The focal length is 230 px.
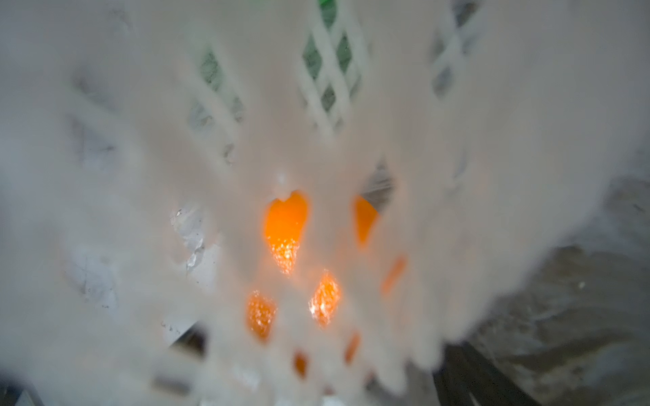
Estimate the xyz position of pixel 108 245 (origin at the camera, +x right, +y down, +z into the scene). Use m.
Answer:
(-0.174, 0.033, 0.186)

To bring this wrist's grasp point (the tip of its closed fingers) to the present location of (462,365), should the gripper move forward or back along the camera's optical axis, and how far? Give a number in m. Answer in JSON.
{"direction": "back", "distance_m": 0.022}

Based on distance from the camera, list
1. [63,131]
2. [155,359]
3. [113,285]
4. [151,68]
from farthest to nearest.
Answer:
1. [63,131]
2. [151,68]
3. [113,285]
4. [155,359]

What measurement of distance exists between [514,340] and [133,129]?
11.69 inches

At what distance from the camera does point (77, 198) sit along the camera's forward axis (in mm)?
209

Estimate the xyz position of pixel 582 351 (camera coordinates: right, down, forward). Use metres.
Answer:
(0.110, 0.059, 0.095)

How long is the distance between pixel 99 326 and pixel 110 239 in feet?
0.202

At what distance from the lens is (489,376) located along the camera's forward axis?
0.065 m

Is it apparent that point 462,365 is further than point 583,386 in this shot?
No

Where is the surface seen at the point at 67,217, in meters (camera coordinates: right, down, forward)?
(-0.231, 0.014, 0.208)

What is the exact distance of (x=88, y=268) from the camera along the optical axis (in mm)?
189

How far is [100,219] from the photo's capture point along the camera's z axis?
0.640 ft

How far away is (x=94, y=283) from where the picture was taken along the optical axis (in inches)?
7.25

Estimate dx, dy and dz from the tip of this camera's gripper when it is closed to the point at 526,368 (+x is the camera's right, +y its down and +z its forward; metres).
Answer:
(0.090, 0.018, 0.004)

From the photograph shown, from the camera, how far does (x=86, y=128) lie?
222 mm

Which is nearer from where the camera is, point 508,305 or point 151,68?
point 508,305

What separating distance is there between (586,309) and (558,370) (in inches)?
1.06

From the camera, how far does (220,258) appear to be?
0.151m

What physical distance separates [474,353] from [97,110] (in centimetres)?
33.2

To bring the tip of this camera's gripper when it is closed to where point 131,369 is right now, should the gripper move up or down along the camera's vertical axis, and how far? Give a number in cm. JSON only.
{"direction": "down", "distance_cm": 5.9}

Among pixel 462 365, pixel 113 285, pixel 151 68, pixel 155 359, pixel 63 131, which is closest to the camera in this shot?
pixel 462 365

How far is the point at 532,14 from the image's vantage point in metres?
0.123

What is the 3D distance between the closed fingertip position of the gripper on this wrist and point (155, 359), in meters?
0.137

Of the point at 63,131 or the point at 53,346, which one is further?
the point at 63,131

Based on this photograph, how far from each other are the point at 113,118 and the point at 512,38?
31.1cm

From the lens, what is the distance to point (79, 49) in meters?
0.250
